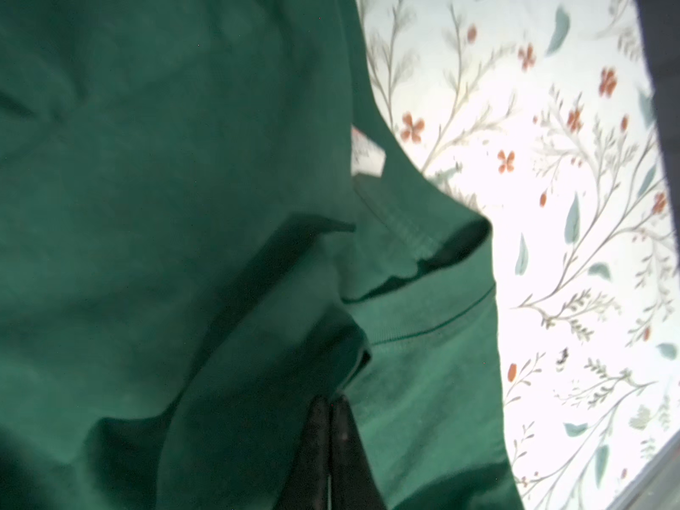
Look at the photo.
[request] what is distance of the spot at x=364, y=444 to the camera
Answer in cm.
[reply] Its depth is about 14.4cm.
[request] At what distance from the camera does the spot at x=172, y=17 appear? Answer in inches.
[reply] I'd estimate 3.4in.
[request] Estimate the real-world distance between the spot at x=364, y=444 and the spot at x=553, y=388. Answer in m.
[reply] roughly 0.140m
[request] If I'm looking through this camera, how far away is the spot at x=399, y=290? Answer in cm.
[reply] About 13.5cm from the camera.
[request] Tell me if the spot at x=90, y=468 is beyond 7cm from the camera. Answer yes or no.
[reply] Yes.
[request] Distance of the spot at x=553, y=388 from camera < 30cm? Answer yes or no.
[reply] Yes.
